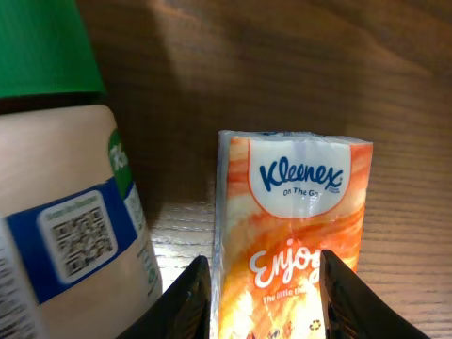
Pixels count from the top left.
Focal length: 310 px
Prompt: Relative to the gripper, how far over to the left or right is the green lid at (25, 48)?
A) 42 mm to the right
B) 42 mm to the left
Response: B) 42 mm to the left

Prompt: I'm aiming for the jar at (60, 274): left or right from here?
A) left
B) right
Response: A) left

